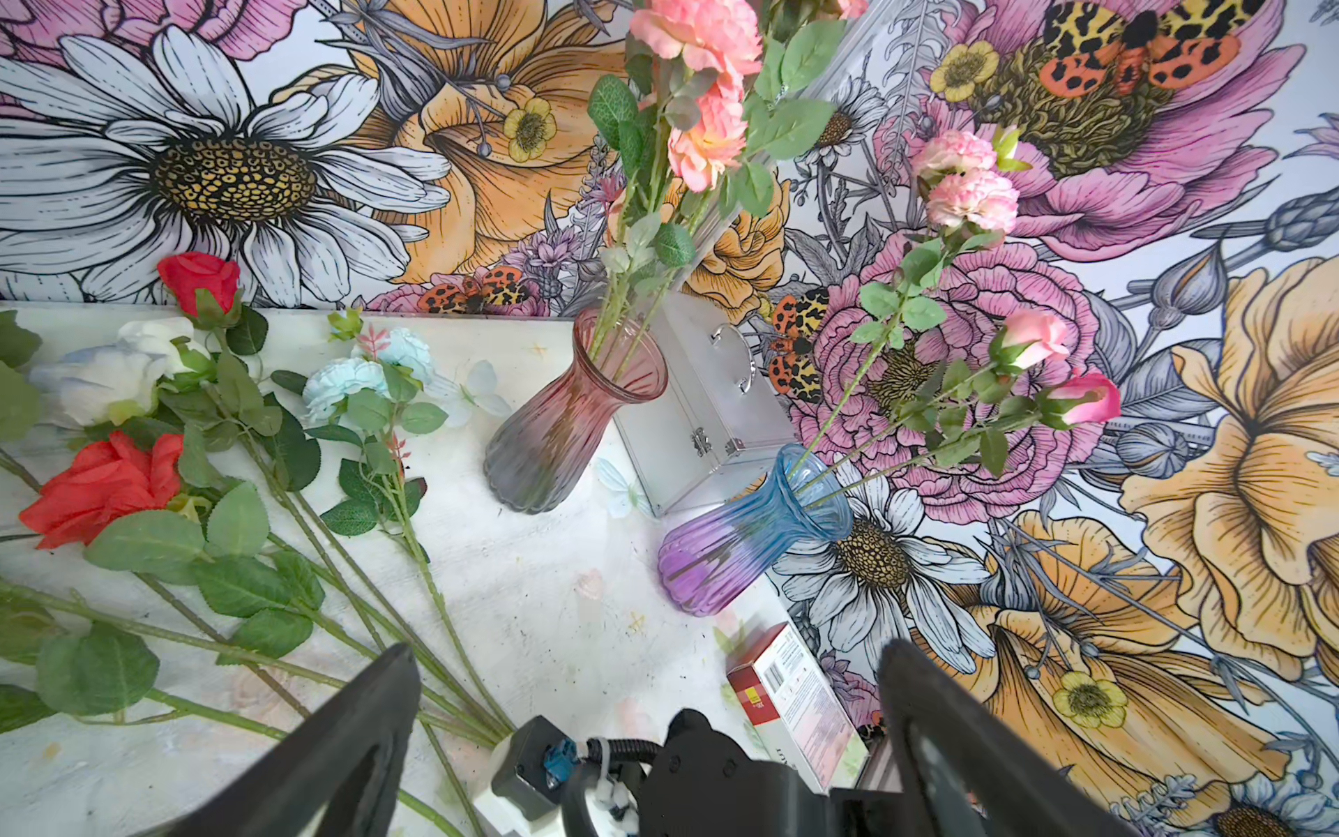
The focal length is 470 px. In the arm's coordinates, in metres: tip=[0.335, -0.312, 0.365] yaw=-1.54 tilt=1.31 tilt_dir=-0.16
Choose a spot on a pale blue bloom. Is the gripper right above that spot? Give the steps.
Pale blue bloom: at (346, 376)
Spot straight below the gripper: (335, 826)
Offset right in the picture ~ -0.123 m, after correcting for the viewing angle (in raw pixels, the point is right of the landing spot)
Offset up in the picture ~ 0.283 m
Picture right, in the arm's axes = (cos(yaw), sin(yaw)) = (cos(-1.54), sin(-1.54)) = (0.031, -1.000)
Picture up, in the arm's axes = (-sin(yaw), cos(yaw)) = (1.000, 0.031)
Move = offset right * picture right + offset up * picture up = -0.123 * (0.031, -1.000) + 0.283 * (1.000, 0.031) = (0.279, 0.132) m
Goal = tip + move = (0.335, -0.312) + (0.279, 0.132) = (0.614, -0.180) m
Distance to move = sqrt(0.279**2 + 0.132**2) = 0.309 m
Lined up (within 0.02 m)? 0.309 >= 0.02, so no
